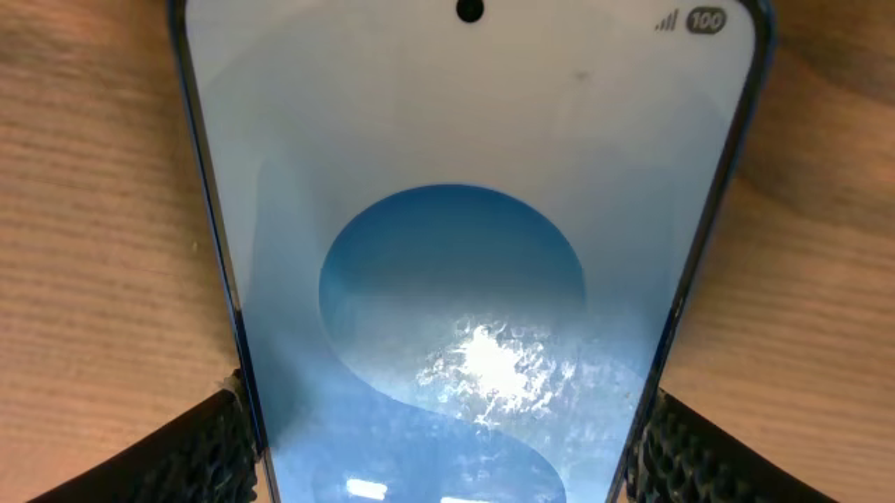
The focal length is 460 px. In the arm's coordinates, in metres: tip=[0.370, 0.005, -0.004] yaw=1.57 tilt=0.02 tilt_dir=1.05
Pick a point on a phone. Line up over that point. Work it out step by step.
Phone: pixel (467, 151)
Going straight down, the gripper lands at: (446, 412)
Gap right in the picture: about 0.003 m
Gap up in the picture: about 0.058 m
Picture right, in the arm's axes = (cos(yaw), sin(yaw)) = (cos(1.57), sin(1.57)) = (0.001, 1.000)
Picture up, in the arm's axes = (-sin(yaw), cos(yaw)) = (-1.000, 0.001)
Move = gap right * picture right + gap up * picture up = 0.003 * (0.001, 1.000) + 0.058 * (-1.000, 0.001) = (-0.058, 0.003) m
New position = tip + move = (0.370, 0.005) + (-0.058, 0.003) = (0.312, 0.008) m
Distance to move = sqrt((-0.058)^2 + 0.003^2) = 0.058 m
Lined up to begin with (within 0.02 m)? 0.058 >= 0.02, so no
